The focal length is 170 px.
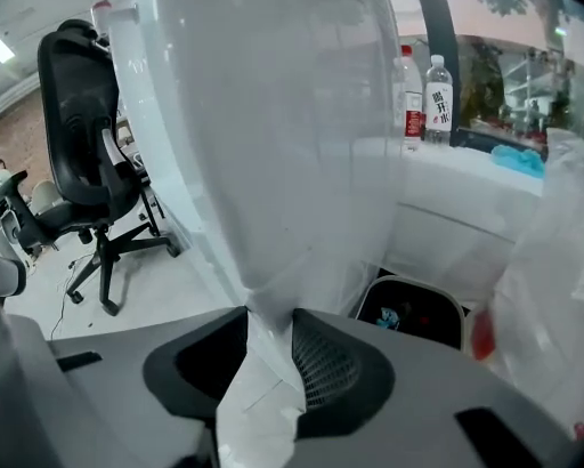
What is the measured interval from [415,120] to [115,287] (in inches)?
48.76

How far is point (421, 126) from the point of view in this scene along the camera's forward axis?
278 mm

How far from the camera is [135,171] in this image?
56.1 cm

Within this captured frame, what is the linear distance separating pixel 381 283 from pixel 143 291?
33.37 inches

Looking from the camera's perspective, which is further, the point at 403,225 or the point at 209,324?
the point at 403,225

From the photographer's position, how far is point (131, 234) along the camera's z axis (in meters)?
0.76

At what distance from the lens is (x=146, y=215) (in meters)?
1.18

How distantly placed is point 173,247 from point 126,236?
0.36 metres

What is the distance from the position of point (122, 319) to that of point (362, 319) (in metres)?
0.81

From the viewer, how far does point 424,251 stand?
1.091 ft

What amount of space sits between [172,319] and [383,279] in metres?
0.62

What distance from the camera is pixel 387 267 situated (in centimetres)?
40.9

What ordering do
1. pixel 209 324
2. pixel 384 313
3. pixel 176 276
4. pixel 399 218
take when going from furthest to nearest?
pixel 176 276, pixel 399 218, pixel 384 313, pixel 209 324

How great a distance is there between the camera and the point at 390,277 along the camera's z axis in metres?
0.31

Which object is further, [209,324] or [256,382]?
[256,382]

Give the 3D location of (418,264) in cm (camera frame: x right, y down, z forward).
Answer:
(28.8, 7.0, 35.2)

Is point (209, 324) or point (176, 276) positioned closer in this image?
point (209, 324)

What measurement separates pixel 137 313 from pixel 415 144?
0.99m

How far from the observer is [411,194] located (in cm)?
30.7

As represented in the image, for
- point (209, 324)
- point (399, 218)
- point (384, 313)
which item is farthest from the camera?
point (399, 218)

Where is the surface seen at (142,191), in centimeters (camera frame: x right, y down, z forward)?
(-71.6, -20.3, 63.6)

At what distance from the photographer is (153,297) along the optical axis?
53.7 cm

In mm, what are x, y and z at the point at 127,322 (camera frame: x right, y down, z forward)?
(-606, 345, 440)
